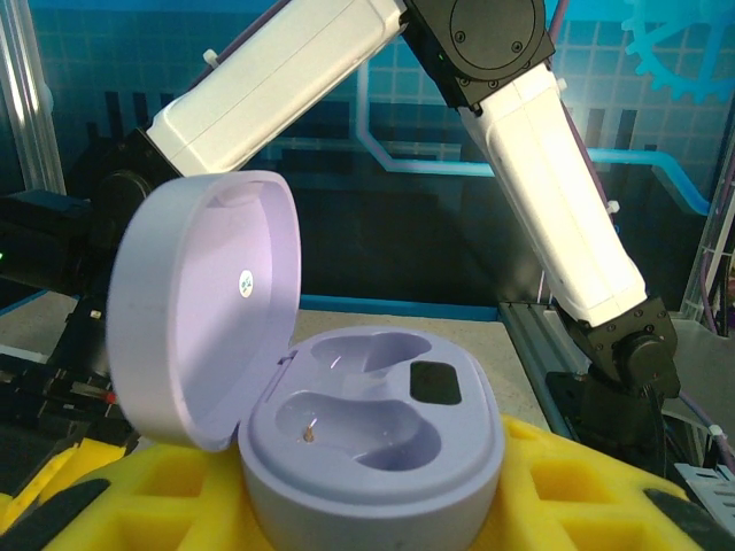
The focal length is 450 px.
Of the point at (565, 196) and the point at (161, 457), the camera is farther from the point at (565, 196).
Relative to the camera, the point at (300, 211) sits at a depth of 27.4 in.
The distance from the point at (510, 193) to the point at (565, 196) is 1.5 in.
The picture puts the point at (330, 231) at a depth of 27.6 in.
